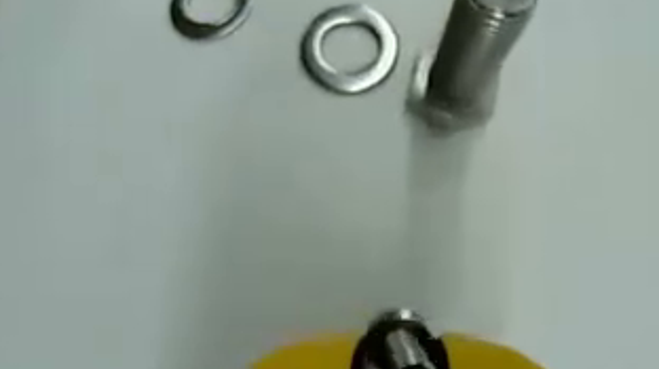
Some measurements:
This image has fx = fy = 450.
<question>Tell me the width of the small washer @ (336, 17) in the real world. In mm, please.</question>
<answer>35 mm or so.</answer>
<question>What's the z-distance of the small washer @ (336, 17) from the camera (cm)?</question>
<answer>It's 16.4 cm away.</answer>
